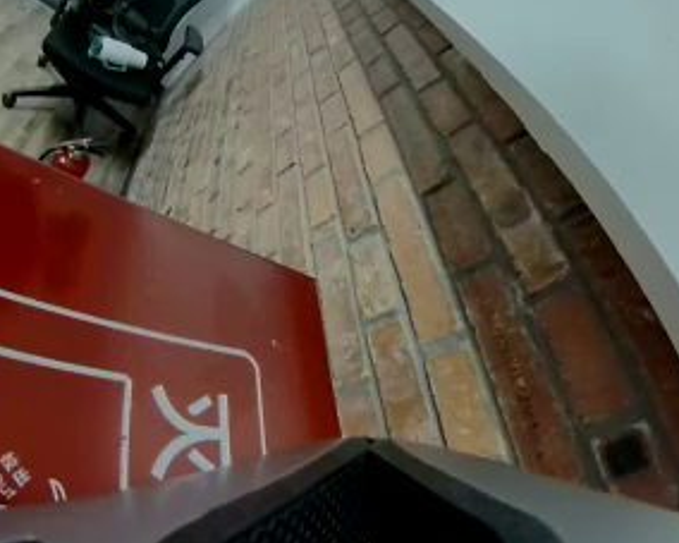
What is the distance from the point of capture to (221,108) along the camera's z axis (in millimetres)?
1106

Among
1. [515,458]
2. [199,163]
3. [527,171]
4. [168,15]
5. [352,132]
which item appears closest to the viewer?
[515,458]

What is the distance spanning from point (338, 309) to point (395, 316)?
0.086 m

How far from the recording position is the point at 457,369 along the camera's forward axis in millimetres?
325

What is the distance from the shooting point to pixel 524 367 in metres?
0.286

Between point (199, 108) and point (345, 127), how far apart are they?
37.98 inches

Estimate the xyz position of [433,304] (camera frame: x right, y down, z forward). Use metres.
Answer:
(0.098, 0.036, 0.367)

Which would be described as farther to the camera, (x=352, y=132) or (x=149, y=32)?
(x=149, y=32)

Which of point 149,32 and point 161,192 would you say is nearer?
point 161,192

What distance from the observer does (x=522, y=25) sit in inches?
9.26

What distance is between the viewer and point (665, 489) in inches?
7.03

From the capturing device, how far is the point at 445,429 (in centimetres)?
31.1

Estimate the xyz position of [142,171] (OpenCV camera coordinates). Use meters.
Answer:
(-0.903, -0.452, 1.520)

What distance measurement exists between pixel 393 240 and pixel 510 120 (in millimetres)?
205

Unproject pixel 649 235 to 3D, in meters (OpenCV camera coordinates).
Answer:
(0.149, -0.017, 0.138)

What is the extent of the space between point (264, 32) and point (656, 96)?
1.399 m

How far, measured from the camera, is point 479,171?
15.29 inches

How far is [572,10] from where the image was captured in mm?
208

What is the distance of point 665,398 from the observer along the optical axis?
20.2 cm

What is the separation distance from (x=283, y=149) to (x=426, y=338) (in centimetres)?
51.0

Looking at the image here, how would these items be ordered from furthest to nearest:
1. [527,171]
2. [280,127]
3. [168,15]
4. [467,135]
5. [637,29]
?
[168,15], [280,127], [467,135], [527,171], [637,29]

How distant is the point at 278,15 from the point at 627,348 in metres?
1.483

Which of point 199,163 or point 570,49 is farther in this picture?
point 199,163
